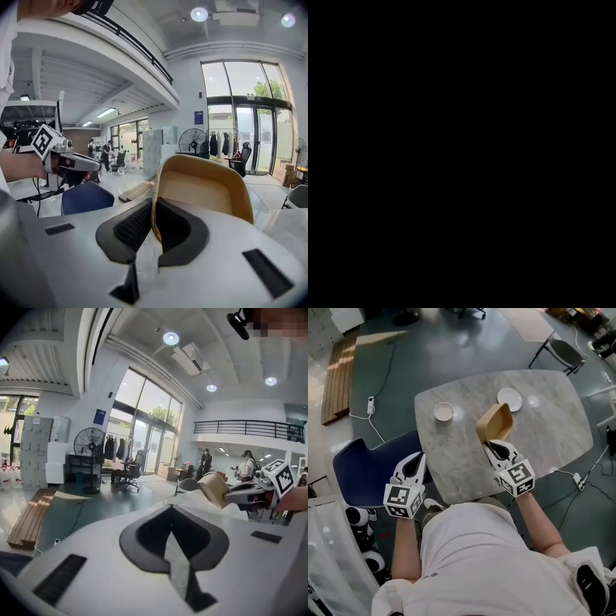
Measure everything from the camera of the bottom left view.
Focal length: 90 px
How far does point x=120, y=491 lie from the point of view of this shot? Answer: About 2.32 m
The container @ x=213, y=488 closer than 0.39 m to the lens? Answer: Yep
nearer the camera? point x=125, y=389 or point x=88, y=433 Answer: Point x=88, y=433
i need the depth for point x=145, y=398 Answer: About 3.53 m
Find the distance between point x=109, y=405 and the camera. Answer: About 2.61 m
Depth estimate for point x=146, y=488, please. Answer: About 2.77 m
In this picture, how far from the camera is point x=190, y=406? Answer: About 4.81 m
